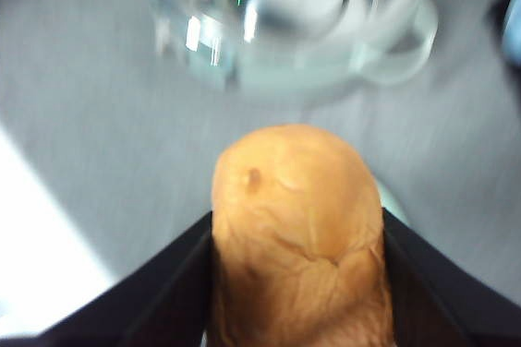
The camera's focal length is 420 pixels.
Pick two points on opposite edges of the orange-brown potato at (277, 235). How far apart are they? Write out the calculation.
Actual size ≈ 4.4 cm
Opposite edges: (212, 235), (382, 235)
Size in pixels = 382 - 212 = 170 px
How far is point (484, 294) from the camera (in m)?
0.08
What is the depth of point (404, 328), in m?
0.10
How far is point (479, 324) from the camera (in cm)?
7.0
